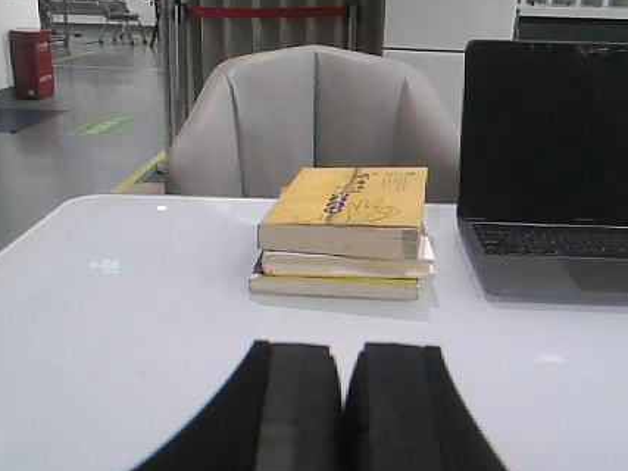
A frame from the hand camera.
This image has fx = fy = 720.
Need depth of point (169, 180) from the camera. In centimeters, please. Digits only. 107.8
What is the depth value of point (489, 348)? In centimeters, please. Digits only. 56.1
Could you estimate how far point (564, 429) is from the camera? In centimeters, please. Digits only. 46.0
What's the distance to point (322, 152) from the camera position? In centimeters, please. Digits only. 120.9
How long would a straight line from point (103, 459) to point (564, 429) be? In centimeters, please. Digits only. 28.5
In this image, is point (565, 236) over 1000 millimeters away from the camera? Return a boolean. False
